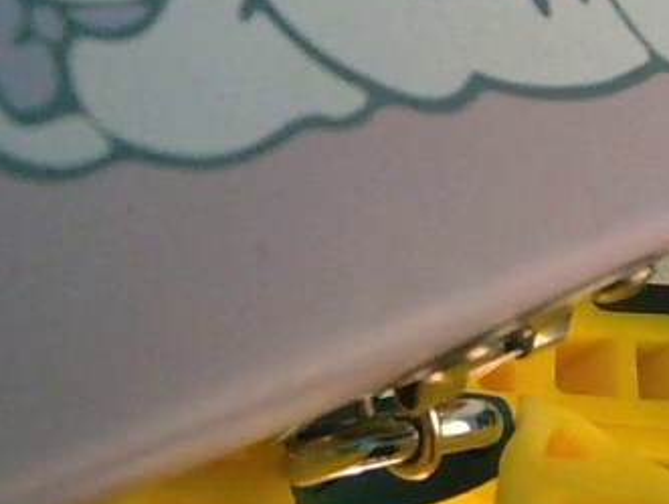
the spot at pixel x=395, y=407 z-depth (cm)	7.9
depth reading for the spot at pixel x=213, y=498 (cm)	7.5
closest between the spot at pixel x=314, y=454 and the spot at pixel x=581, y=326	spot at pixel x=314, y=454
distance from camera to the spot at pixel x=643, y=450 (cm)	12.0
